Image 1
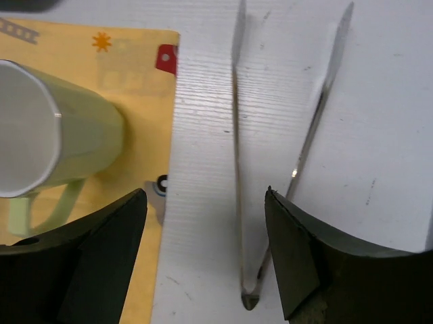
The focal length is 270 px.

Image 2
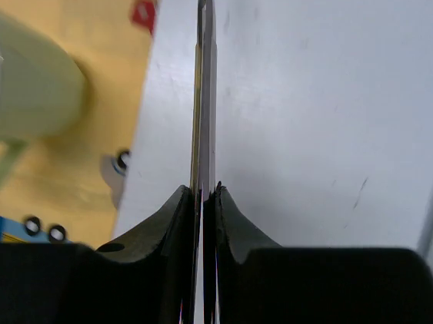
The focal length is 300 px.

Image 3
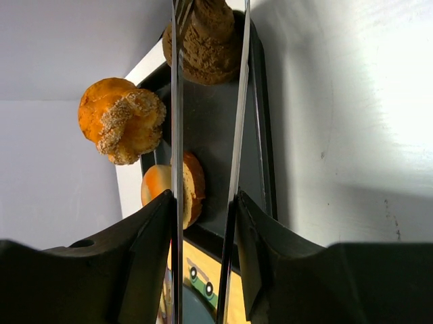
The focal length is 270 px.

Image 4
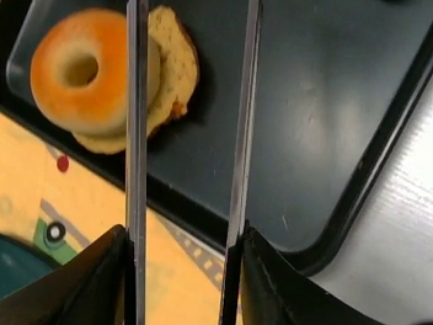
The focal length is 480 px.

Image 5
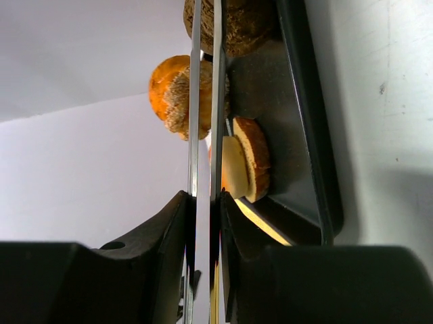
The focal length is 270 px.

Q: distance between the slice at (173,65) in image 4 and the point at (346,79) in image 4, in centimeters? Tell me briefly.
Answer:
They're about 11.1 cm apart.
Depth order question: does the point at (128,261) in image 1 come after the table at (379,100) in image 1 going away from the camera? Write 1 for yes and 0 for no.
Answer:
0
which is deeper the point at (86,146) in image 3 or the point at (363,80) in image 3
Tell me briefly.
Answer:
It's the point at (86,146) in image 3.
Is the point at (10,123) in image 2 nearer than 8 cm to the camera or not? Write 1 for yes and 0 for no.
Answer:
0
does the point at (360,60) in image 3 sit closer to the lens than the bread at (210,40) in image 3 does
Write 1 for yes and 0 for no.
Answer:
1
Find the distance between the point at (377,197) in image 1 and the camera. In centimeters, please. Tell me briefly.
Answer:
The camera is 24.0 cm from the point at (377,197) in image 1.
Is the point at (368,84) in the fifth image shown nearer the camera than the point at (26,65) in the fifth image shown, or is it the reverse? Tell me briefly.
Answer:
Should be the point at (368,84) in the fifth image shown.
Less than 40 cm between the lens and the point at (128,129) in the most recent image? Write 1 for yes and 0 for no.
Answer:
0
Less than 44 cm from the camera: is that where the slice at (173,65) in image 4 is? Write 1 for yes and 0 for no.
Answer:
1
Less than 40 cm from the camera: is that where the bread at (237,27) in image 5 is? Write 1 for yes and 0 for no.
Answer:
1
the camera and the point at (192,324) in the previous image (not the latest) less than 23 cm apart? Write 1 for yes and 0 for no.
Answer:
0
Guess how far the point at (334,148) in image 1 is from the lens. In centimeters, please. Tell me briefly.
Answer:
Estimated at 24.0 cm.
